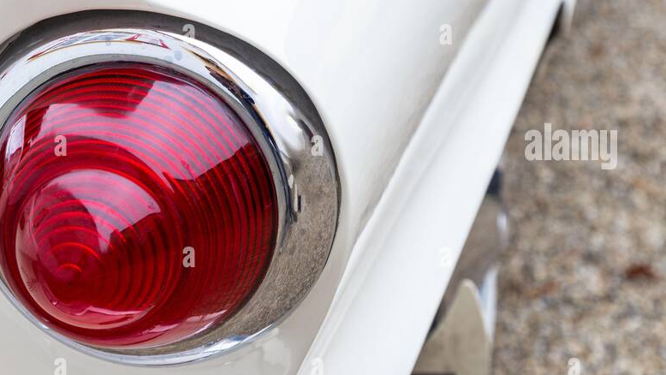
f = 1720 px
Distance (the chrome trim @ 238,91, the surface at 283,229) ... 5.2 cm
lens-to-chrome trim @ 238,91 distance ... 59.0 cm
range to the surface at 200,264 ... 60.0 cm
estimated depth of the surface at 299,108 ... 59.7 cm
the surface at 5,89 camera range ... 59.3 cm
